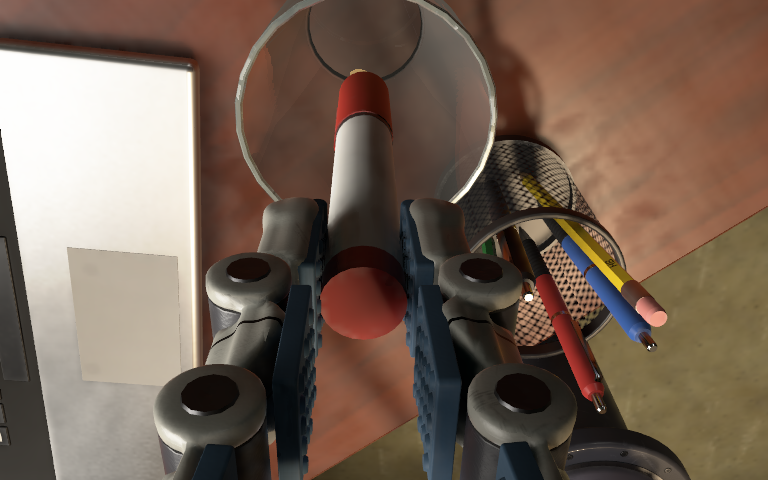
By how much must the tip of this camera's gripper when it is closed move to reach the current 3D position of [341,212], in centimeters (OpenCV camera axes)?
(-0.5, -1.6, 1.4)

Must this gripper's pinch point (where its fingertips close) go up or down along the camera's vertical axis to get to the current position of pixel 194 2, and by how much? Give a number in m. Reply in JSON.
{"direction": "up", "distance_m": 0.130}

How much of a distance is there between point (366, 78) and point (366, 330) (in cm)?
12.3

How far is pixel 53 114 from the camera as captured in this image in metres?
0.36

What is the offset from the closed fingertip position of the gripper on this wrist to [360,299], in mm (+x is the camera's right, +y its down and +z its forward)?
(-1, 2, -5)

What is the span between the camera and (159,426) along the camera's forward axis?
0.09 m

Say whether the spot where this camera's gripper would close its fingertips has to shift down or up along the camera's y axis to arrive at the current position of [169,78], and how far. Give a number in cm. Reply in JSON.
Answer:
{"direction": "up", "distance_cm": 9.2}

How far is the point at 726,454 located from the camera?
5.849ft

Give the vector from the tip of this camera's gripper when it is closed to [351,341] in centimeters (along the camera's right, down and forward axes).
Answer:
(-1.8, 5.8, 31.8)

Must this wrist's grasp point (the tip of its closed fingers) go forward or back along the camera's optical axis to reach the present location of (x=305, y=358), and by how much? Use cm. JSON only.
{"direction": "back", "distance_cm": 2.9}

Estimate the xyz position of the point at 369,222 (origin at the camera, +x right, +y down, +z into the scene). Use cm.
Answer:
(-0.3, -0.4, 14.7)

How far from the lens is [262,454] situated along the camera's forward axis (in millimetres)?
95

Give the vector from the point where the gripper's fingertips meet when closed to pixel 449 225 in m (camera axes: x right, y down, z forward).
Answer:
(0.017, -0.012, 0.000)

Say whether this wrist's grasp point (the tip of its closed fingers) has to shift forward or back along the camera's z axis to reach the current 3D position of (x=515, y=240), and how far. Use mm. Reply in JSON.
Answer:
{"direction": "forward", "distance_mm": 165}

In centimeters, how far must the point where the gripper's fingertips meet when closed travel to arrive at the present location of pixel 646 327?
19.0

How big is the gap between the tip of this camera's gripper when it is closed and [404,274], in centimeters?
1.0

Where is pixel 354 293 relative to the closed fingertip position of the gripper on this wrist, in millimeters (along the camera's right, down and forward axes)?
(-2, 1, -6)

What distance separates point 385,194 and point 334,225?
0.02 meters

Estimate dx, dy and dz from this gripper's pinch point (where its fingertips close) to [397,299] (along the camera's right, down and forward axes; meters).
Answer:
(0.007, 0.002, -0.005)
